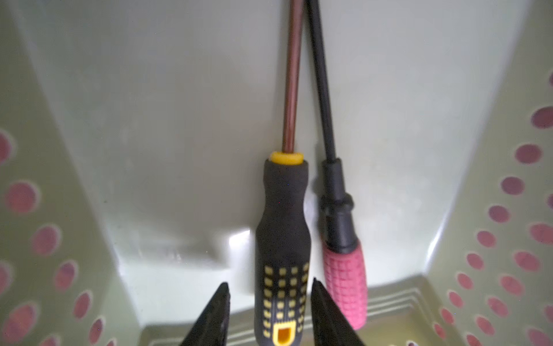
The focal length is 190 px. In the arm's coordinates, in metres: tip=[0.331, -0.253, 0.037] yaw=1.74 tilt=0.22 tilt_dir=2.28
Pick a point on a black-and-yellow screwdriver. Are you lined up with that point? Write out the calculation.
Black-and-yellow screwdriver: at (281, 239)
Where the gripper would land: (273, 285)
Error right in the image ~ 0.003 m
Error up in the image ~ 0.027 m
Image right, in the arm's axes = (cos(yaw), sin(yaw)) = (cos(1.74), sin(1.74)) = (-0.168, 0.986)
Image up, in the arm's axes = (-sin(yaw), cos(yaw)) = (-0.986, -0.168)
Move = error right * image right + error up * image up = 0.003 * (-0.168, 0.986) + 0.027 * (-0.986, -0.168) = (-0.027, -0.002) m
Goal = tip + move = (0.331, -0.253) + (-0.027, -0.002) = (0.304, -0.255) m
Length of the move = sqrt((-0.027)**2 + (-0.002)**2) = 0.027 m
Lined up (within 0.02 m)? 0.027 >= 0.02, so no
